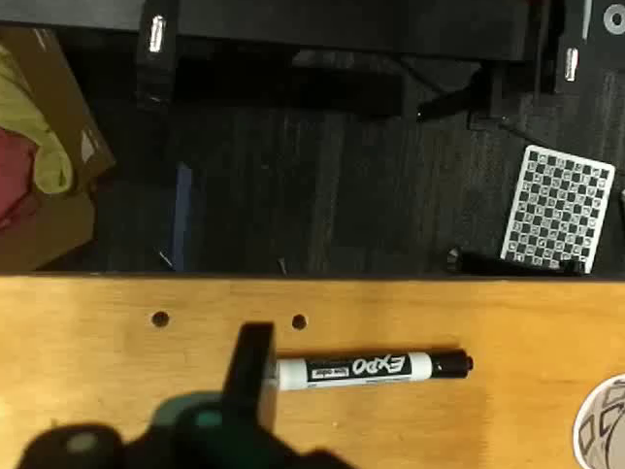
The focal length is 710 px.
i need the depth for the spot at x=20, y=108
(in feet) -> approx. 3.9 ft
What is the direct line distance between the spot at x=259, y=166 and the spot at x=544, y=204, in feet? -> approx. 2.0 ft
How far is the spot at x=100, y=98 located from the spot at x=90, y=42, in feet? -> approx. 0.3 ft
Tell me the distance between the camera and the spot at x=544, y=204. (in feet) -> approx. 4.8 ft
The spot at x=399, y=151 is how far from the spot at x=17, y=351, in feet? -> approx. 3.6 ft
